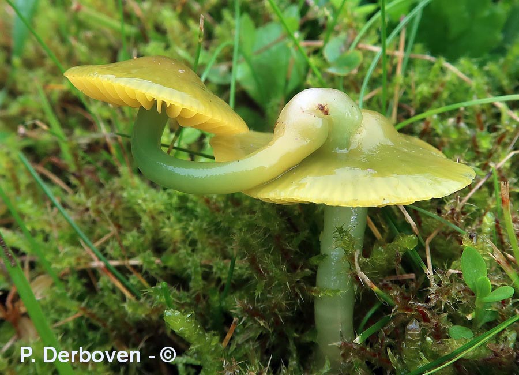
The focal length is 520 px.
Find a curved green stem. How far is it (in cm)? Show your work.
Location: (225, 172)
Edges: (136, 161), (320, 146)
Span in pixels = √((320 - 136)² + (161 - 146)²) = 185 px
Actual span ≈ 2.0 cm
Distance from the camera = focal length · actual span / span in pixels = 520 · 2.0 / 185 = 5.6 cm
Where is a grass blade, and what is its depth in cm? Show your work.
Location: (76, 227)
Edges: (18, 153), (137, 296)
Span in pixels = √((137 - 18)² + (296 - 153)²) = 186 px
Actual span ≈ 2.5 cm
Distance from the camera = focal length · actual span / span in pixels = 520 · 2.5 / 186 = 7.0 cm
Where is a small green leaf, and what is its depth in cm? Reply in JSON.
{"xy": [472, 267], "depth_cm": 5.6}
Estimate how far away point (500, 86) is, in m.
0.09
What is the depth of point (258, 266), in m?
0.07
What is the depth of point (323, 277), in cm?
6.4
